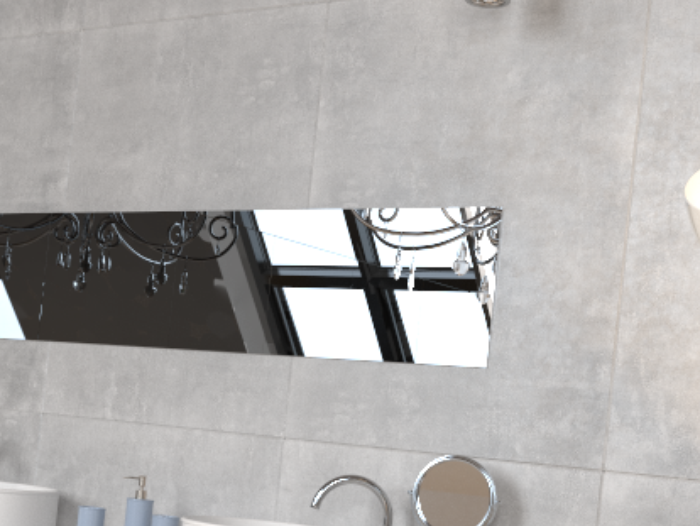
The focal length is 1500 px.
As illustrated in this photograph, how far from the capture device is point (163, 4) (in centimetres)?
427

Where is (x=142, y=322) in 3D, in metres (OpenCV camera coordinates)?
(-0.57, 0.16, 4.13)

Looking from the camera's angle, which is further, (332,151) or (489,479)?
(332,151)

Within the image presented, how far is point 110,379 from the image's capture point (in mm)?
4164

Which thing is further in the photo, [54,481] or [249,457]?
[54,481]

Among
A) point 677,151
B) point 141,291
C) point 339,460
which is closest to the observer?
point 677,151

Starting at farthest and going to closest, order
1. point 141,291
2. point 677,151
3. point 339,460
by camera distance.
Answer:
point 141,291 → point 339,460 → point 677,151

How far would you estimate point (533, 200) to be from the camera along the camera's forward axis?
11.6ft

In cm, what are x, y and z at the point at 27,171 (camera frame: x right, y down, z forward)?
(-96, -27, 447)

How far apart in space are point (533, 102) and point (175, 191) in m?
1.07

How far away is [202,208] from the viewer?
4080 millimetres

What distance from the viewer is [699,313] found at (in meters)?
3.29

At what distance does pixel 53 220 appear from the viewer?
4.37 metres

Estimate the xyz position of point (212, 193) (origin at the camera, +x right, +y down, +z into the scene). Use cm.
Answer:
(-37, -19, 407)

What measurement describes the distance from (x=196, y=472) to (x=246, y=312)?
0.45m

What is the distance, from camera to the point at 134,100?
14.0 feet

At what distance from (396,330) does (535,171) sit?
501mm

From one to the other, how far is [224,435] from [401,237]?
28.2 inches

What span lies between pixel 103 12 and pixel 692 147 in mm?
1841

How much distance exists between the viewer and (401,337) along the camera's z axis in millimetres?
3669

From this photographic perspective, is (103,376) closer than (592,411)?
No

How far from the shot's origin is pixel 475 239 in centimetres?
360

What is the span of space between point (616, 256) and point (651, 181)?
0.18m
